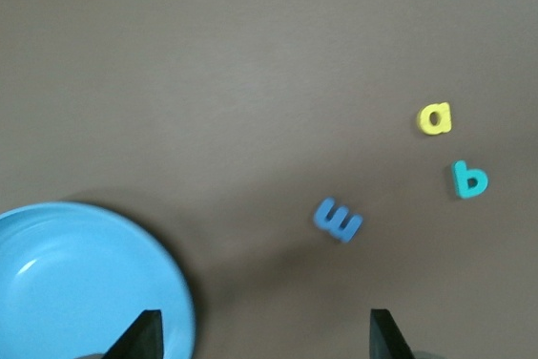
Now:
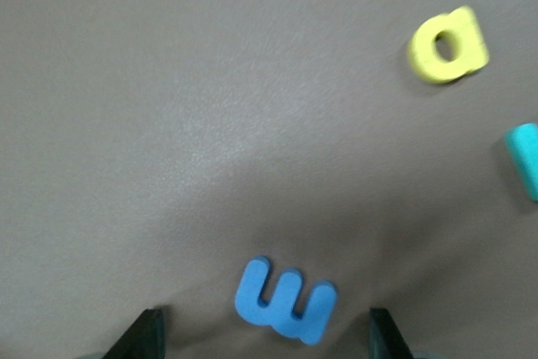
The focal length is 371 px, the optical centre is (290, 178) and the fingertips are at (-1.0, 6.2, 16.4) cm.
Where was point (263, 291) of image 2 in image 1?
[329, 213]
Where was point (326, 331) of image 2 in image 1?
[353, 238]
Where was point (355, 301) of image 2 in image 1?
[368, 226]
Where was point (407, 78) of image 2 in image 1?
[414, 129]
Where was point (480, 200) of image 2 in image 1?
[433, 191]
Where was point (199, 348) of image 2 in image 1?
[291, 236]
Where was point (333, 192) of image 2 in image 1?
[370, 174]
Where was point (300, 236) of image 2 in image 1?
[351, 190]
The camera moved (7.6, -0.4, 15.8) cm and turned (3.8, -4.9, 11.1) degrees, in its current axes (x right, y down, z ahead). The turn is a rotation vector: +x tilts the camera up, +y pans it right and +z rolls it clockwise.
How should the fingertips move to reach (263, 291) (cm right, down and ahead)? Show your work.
In image 1: (329, 213)
Lens distortion: small
With the camera's turn undone = (329, 213) rotated by (-3.8, 4.9, -11.1) degrees = (370, 227)
Parallax in x = 370 - 263 = 107 px
Pixels from centre = 370 - 290 = 80 px
Depth = (focal length * move right - pixels from centre * move ahead) / parallax = (371 * 7.6 - 80 * 15.8) / 107 = (2819.6 - 1264) / 107 = 1555.6 / 107 = 14.5 cm
Right of the camera = (x - centre x) * depth / focal length = (263 - 290) * 14.5 / 371 = -1.1 cm
Down from the camera = (y - centre y) * depth / focal length = (291 - 178) * 14.5 / 371 = 4.4 cm
From the fingertips = (right, down, depth) - fingertips = (-1.1, 4.4, 14.5) - (-1.0, 6.2, 16.4) = (-0.1, -1.8, -1.9) cm
Would closing now pinch that exact spot? no
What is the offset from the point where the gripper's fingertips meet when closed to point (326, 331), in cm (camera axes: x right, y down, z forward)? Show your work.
In image 1: (353, 238)
Lens distortion: small
With the camera's turn undone = (353, 238) rotated by (-3.8, 4.9, -11.1) degrees = (400, 248)
Parallax in y = 248 - 331 = -83 px
Pixels from centre = 248 - 178 = 70 px
Depth = (focal length * move down - pixels from centre * move ahead) / parallax = (371 * (-0.4) - 70 * 15.8) / (-83) = (-148.4 - 1106) / (-83) = -1254.4 / (-83) = 15.1 cm
Right of the camera = (x - centre x) * depth / focal length = (326 - 290) * 15.1 / 371 = 1.5 cm
Down from the camera = (y - centre y) * depth / focal length = (331 - 178) * 15.1 / 371 = 6.2 cm
From the fingertips = (right, down, depth) - fingertips = (1.5, 6.2, 15.1) - (-1.0, 6.2, 16.4) = (2.5, 0.0, -1.3) cm
Would closing now pinch that exact spot? maybe
